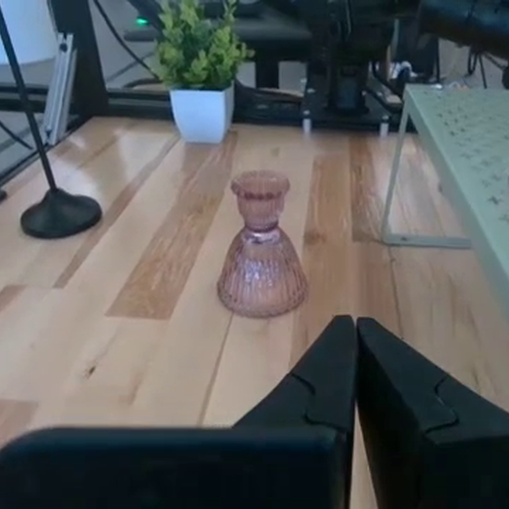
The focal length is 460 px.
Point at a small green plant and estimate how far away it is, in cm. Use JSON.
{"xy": [202, 51], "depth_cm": 51.4}
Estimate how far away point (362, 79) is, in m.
0.618
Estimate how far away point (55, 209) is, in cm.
40.4
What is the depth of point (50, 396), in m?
0.266
